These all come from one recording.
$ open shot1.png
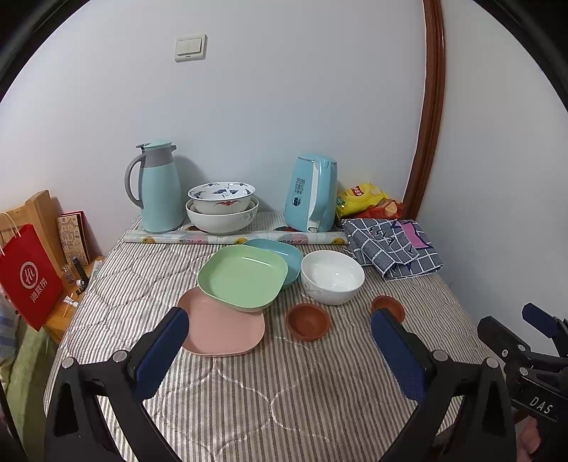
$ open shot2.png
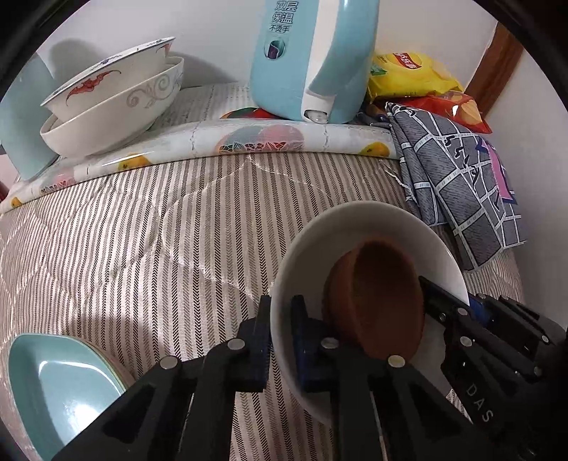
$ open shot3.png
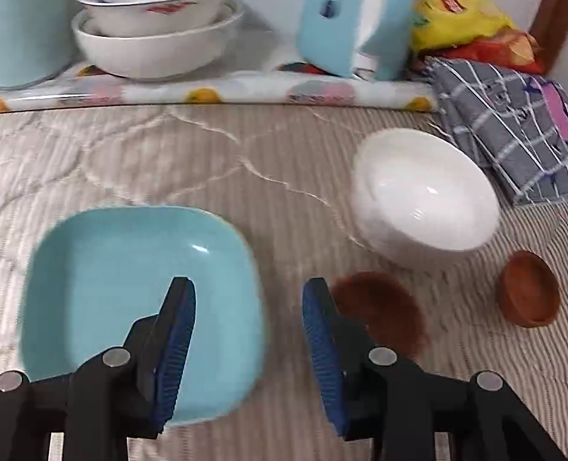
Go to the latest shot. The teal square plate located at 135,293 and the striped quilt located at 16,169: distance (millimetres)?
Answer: approximately 192 mm
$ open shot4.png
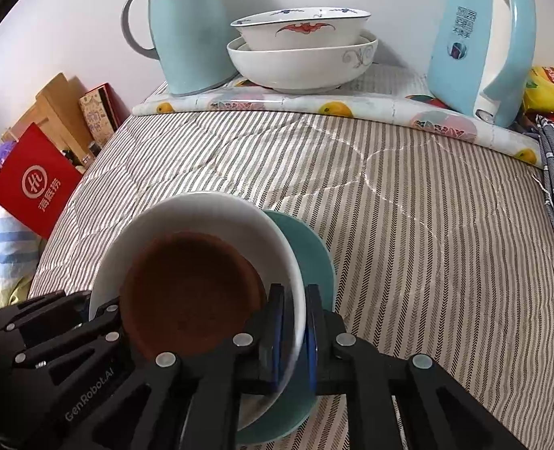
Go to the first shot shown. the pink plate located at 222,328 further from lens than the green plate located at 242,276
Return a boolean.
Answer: false
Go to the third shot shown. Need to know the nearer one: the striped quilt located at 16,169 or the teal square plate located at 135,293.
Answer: the teal square plate
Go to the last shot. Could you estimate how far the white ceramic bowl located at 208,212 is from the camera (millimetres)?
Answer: approximately 137 mm
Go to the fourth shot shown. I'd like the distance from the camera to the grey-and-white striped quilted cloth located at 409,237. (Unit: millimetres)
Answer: approximately 174 mm
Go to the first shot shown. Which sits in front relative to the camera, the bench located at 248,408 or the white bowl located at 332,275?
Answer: the bench
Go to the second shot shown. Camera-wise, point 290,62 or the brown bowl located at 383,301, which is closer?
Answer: the brown bowl located at 383,301
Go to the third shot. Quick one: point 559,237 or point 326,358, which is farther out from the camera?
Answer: point 559,237
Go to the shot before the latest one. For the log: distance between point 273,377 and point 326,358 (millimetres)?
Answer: approximately 148 mm
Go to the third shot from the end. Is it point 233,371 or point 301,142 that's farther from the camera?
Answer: point 301,142
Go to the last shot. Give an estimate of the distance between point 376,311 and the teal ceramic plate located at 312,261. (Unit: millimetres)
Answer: approximately 63 mm
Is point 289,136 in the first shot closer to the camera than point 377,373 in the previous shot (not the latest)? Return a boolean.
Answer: false
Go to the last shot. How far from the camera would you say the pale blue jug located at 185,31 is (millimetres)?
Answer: approximately 255 mm
